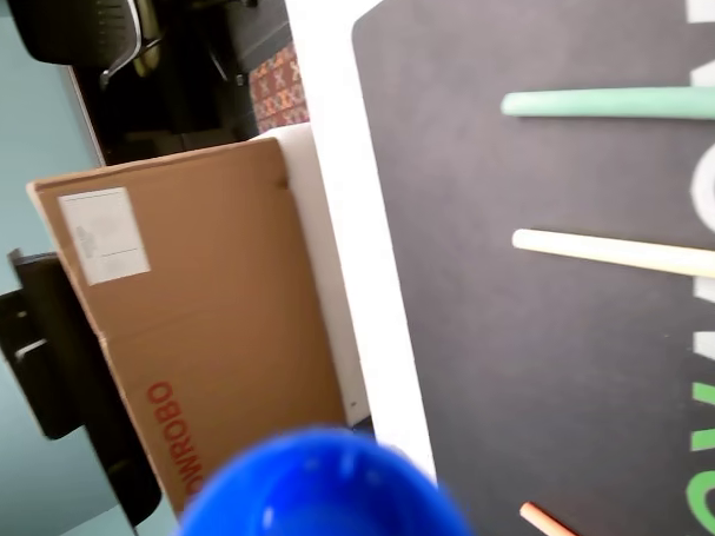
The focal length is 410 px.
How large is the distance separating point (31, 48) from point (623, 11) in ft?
5.820

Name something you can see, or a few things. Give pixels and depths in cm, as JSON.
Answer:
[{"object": "cardboard box", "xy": [202, 338], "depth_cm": 41.6}]

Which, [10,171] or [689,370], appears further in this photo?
[10,171]

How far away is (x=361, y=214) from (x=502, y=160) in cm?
13.6

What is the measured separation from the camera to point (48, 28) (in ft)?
4.286

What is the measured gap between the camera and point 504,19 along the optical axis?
0.179 meters

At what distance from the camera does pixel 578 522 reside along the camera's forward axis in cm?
23.9

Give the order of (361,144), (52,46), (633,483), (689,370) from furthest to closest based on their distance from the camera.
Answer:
(52,46), (361,144), (633,483), (689,370)

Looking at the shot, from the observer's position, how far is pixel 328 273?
1.617ft

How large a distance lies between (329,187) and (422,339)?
147mm

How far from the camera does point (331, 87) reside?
297 mm

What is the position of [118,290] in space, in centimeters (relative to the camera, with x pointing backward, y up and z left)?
(-36.3, -2.0, 21.4)

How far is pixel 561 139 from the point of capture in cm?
17.7

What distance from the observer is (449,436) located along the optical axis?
0.319 meters

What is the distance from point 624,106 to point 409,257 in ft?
0.528

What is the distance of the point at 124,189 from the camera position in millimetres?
354

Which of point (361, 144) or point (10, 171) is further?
point (10, 171)

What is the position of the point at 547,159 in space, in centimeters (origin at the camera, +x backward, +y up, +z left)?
(-18.6, 4.9, -8.5)
